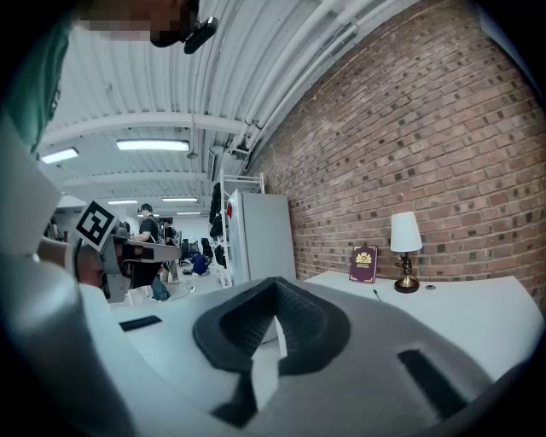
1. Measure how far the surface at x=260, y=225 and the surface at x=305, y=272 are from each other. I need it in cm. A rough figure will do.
66 centimeters
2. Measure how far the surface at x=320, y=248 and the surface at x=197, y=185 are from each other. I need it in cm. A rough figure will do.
392 centimeters
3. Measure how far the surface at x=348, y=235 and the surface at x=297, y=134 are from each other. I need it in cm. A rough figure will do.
114 centimeters
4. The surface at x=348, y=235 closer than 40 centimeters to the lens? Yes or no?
no
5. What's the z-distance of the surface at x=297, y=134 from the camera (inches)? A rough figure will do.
49 inches
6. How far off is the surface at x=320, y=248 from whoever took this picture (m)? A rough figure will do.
1.07 meters
